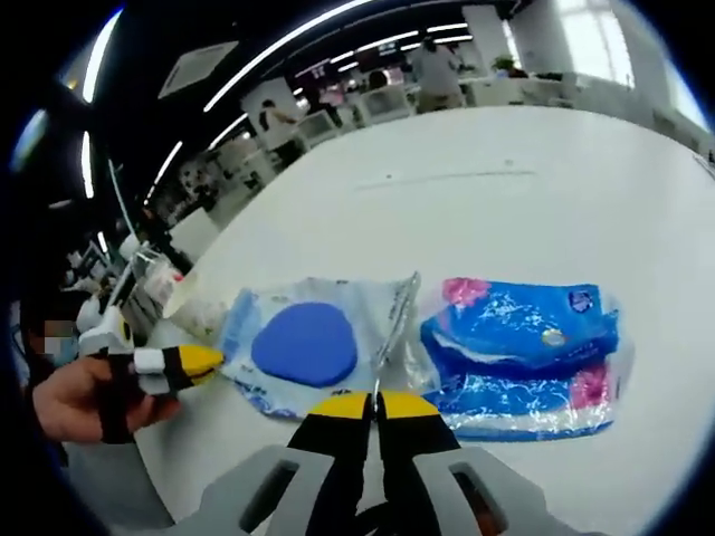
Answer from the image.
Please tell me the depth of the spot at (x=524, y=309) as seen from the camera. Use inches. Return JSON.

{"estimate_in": 5.2}

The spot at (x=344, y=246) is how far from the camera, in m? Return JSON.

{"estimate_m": 0.279}

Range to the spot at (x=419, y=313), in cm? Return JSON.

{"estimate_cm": 17.9}

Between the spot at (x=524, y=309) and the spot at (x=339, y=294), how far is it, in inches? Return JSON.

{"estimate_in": 5.9}

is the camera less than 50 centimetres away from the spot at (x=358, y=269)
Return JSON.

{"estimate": true}

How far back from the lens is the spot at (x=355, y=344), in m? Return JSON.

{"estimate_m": 0.168}

